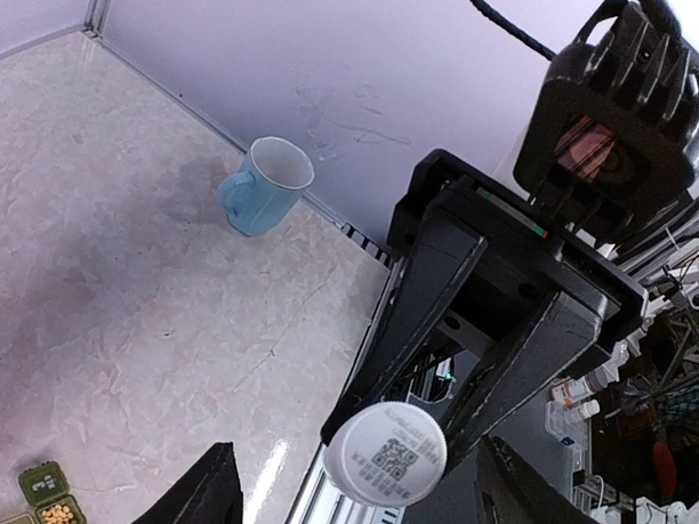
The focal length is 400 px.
1. Please tell me the depth of the white pill bottle seen at (385, 452) as seen from the camera.
(A) 3.3 inches (B) 4.9 inches
A
2. If you measured from the camera, how much farther would the spot at pixel (135, 280) be than the spot at pixel (175, 430)?
(A) 2.3 inches (B) 1.0 inches
A
3. From the camera's point of view, which is nearer: the spot at pixel (139, 110) or the spot at pixel (200, 307)?
(A) the spot at pixel (139, 110) (B) the spot at pixel (200, 307)
B
4. Can you tell me whether the spot at pixel (496, 373) or the spot at pixel (260, 107) is closer to the camera?
(A) the spot at pixel (260, 107) (B) the spot at pixel (496, 373)
B
5. what depth is the spot at pixel (394, 441) at
(A) 1.7 inches (B) 3.3 inches (C) 12.7 inches (D) 6.5 inches
B
6. How far from the spot at pixel (200, 307) is the white pill bottle seen at (385, 452)?
(A) 32.7 inches (B) 22.1 inches (C) 14.9 inches
C
